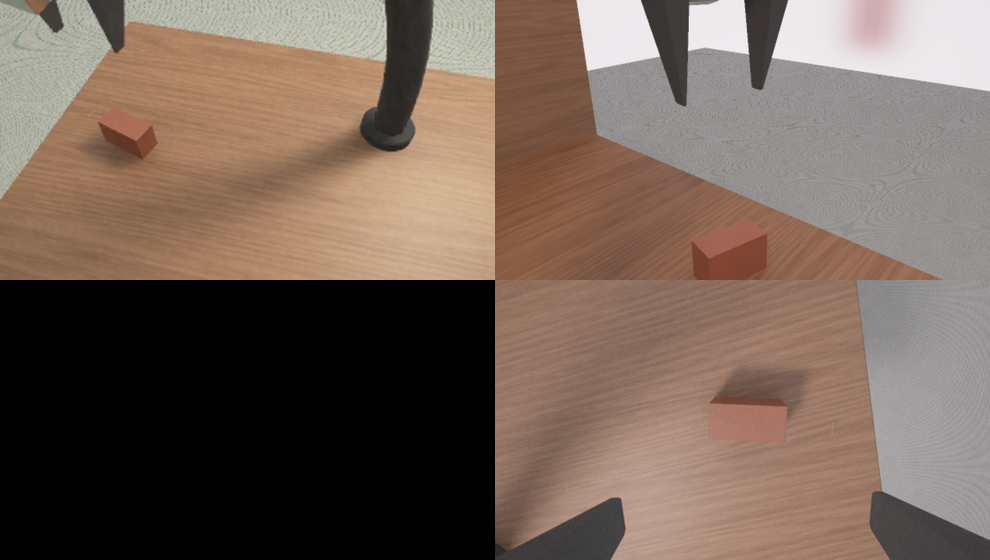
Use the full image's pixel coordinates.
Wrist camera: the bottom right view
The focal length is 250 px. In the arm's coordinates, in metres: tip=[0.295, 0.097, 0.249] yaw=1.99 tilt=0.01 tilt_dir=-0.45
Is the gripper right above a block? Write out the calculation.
Block: at (748, 419)
Spot straight below the gripper: (746, 416)
Gap right in the picture ≈ 0.002 m
Gap up in the picture ≈ -0.004 m
Picture right, in the arm's axes = (cos(yaw), sin(yaw)) = (cos(1.99), sin(1.99)) = (-0.407, 0.913)
Picture up, in the arm's axes = (-sin(yaw), cos(yaw)) = (-0.913, -0.407)
Move = gap right * picture right + gap up * picture up = 0.002 * (-0.407, 0.913) + (-0.004) * (-0.913, -0.407) = (0.003, 0.003) m
New position = tip + move = (0.295, 0.097) + (0.003, 0.003) = (0.298, 0.100) m
Length of the move = sqrt(0.003^2 + 0.003^2) = 0.004 m
Lined up (within 0.02 m)? 0.004 < 0.02, so yes
